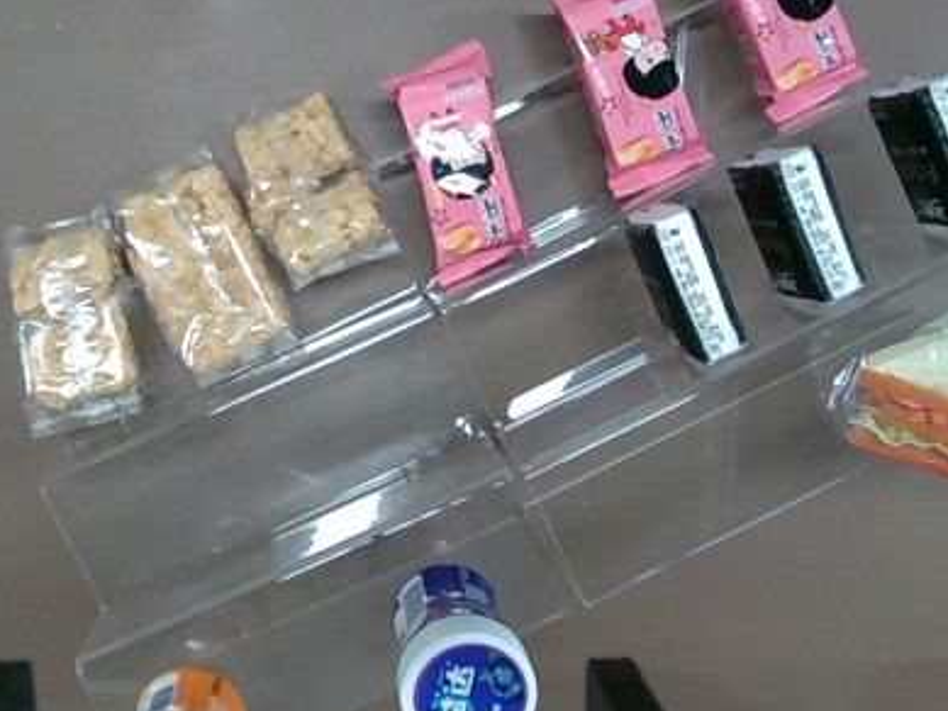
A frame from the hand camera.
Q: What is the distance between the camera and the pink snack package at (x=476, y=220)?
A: 0.51 meters
